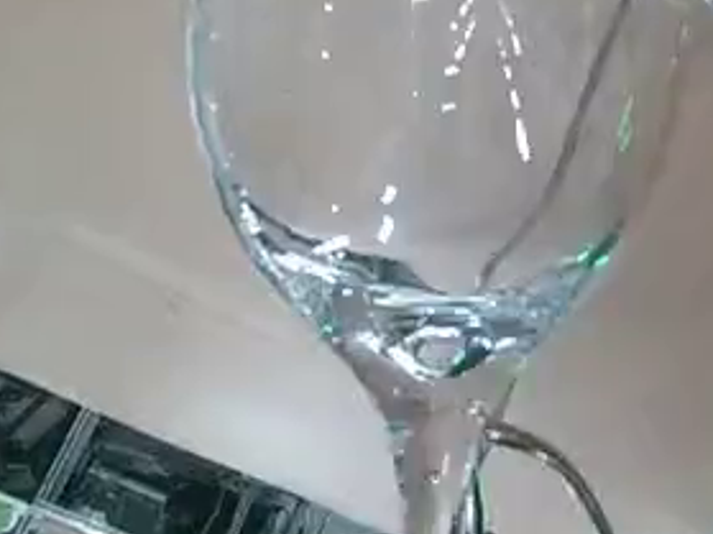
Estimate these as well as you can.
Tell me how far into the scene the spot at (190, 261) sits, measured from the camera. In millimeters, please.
Around 891 mm.

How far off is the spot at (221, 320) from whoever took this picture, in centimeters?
Depth: 99.9 cm.

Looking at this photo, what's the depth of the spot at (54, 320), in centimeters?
122.3 cm or so.

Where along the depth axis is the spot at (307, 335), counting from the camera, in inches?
Looks like 37.2 in.

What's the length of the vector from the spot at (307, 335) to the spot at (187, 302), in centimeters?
About 12.7 cm, straight-line.

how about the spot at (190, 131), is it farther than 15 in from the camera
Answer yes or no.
Yes.

